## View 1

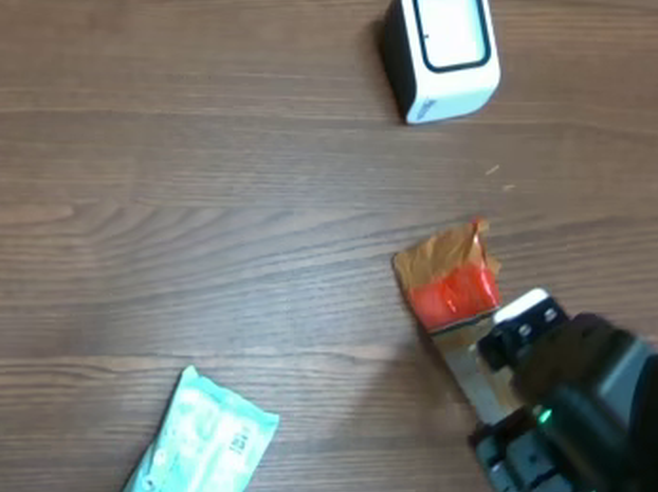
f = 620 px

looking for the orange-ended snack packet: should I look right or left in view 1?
Right
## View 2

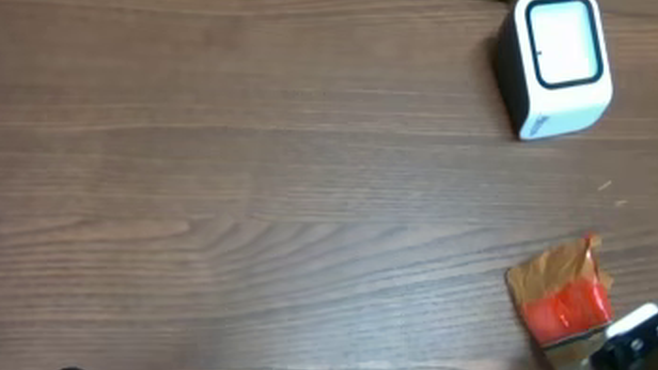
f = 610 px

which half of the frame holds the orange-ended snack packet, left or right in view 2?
Right
